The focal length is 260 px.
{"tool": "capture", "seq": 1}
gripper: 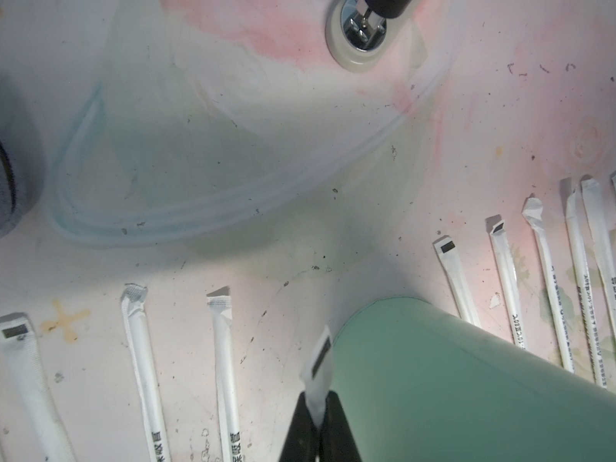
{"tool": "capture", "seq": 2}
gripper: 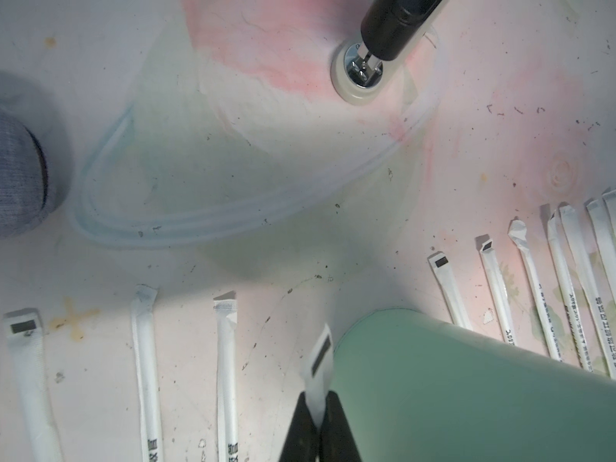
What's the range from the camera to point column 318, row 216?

~16.8 centimetres.

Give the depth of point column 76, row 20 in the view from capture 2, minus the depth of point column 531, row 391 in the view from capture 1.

6.4 centimetres.

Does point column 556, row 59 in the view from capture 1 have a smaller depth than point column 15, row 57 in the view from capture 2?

No.

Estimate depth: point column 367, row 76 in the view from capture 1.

~16.5 centimetres.

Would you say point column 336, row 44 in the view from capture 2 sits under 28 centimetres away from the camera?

Yes.

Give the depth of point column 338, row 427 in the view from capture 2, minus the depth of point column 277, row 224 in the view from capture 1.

-9.1 centimetres.

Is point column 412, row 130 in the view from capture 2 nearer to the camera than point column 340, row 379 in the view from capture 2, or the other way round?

Point column 340, row 379 in the view from capture 2.

